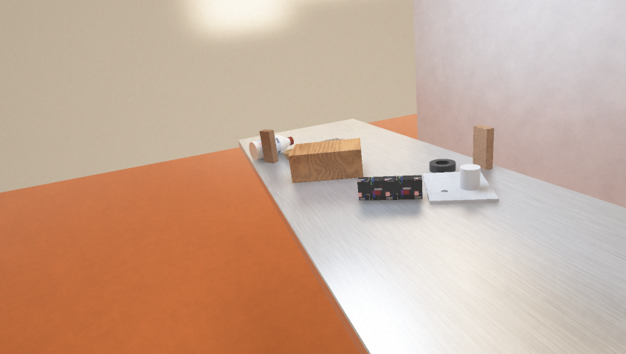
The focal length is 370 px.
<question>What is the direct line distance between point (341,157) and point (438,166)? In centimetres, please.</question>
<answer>24 cm</answer>
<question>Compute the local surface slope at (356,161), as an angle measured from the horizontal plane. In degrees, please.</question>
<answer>90 degrees</answer>
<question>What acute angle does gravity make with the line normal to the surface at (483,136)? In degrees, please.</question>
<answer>90 degrees</answer>
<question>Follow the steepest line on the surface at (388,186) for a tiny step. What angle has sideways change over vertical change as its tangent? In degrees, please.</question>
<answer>0 degrees</answer>
